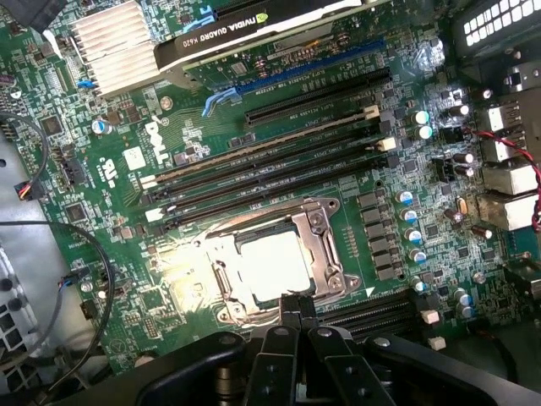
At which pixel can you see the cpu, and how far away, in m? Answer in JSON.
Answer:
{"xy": [272, 266], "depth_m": 0.220}

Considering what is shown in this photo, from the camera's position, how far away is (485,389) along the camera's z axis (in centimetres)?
7.5

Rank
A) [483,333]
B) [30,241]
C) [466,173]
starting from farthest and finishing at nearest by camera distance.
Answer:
1. [30,241]
2. [483,333]
3. [466,173]

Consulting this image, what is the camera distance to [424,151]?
0.690ft

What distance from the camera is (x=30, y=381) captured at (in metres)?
0.250

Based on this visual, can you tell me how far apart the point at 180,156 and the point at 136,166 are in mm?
31

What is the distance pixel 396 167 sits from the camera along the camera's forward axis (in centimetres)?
21.3

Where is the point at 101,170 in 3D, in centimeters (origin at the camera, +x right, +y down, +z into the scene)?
(-11.2, -2.4, 22.1)

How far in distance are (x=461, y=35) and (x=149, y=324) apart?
275mm

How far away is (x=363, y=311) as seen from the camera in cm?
23.0

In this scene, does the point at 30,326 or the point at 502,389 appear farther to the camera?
the point at 30,326

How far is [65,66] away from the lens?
209 millimetres

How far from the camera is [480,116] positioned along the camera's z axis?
0.198 meters

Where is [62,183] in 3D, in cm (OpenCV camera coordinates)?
(-14.0, -1.6, 22.3)

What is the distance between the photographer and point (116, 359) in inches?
9.76

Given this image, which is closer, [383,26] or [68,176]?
[383,26]

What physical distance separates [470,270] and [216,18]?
0.749 ft

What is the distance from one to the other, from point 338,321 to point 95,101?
8.62 inches
